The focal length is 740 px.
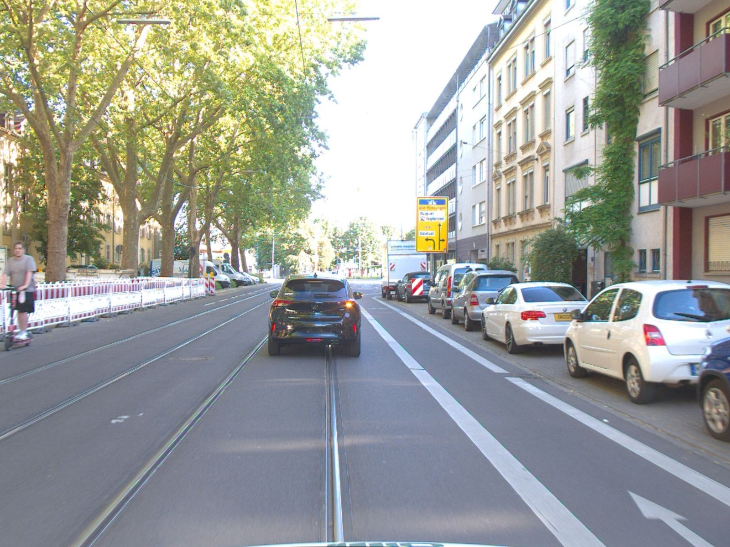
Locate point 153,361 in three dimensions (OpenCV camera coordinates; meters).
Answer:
(-3.50, 1.39, 12.13)

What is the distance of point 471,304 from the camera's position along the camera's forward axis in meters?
20.1

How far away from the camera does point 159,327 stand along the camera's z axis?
63.0 feet

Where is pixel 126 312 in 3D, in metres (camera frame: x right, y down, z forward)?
(-8.59, 1.32, 26.29)

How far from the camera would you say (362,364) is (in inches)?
474

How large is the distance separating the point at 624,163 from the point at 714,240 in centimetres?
517

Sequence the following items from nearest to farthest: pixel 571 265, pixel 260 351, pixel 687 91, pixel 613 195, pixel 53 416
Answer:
pixel 53 416 → pixel 260 351 → pixel 687 91 → pixel 613 195 → pixel 571 265

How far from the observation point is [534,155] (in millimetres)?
38075

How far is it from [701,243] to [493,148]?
2635cm

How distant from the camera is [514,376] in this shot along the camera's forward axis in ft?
38.1

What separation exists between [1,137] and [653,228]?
1693 inches

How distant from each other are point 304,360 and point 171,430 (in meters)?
5.42

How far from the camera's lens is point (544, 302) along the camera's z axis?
14.3 meters

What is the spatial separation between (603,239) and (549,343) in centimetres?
1235

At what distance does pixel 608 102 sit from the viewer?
26.0 m

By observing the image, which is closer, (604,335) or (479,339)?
(604,335)

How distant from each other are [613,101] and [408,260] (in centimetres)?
1681

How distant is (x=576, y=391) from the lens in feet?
33.9

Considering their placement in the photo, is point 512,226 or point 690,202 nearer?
point 690,202

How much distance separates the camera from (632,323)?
9.67 metres

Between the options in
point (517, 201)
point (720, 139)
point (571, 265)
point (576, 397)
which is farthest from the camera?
point (517, 201)

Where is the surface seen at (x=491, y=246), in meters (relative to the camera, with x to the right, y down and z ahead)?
(8.18, -1.65, 48.00)

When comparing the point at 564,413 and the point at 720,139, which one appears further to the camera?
the point at 720,139
